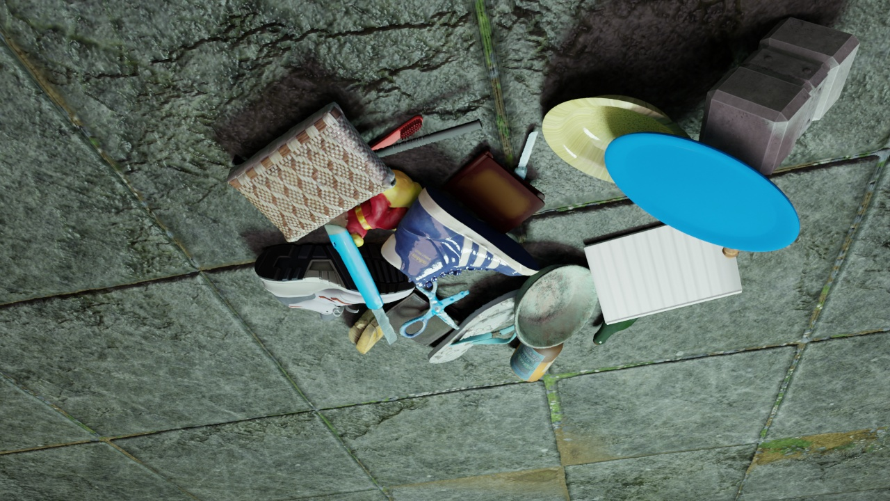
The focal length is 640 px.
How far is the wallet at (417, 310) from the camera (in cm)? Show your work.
Edges: (399, 301), (433, 342)
True span across the view ~ 9.0 cm
Apparent span = sqrt((433 - 399)**2 + (342 - 301)**2) = 53 px
Depth = focal length * true span / apparent span = 640 * 9.0 / 53 = 108.7 cm
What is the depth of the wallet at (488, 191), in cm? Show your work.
Edges: (463, 166), (528, 218)
True span across the view ~ 11.3 cm
Apparent span = sqrt((528 - 463)**2 + (218 - 166)**2) = 83 px
Depth = focal length * true span / apparent span = 640 * 11.3 / 83 = 87.1 cm
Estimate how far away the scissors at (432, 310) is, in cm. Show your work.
Edges: (436, 279), (417, 336)
True span across the view ~ 9.7 cm
Apparent span = sqrt((436 - 417)**2 + (336 - 279)**2) = 60 px
Depth = focal length * true span / apparent span = 640 * 9.7 / 60 = 103.5 cm
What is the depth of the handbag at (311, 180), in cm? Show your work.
Edges: (261, 212), (364, 141)
True span across the view ~ 15.4 cm
Apparent span = sqrt((364 - 261)**2 + (212 - 141)**2) = 125 px
Depth = focal length * true span / apparent span = 640 * 15.4 / 125 = 78.8 cm
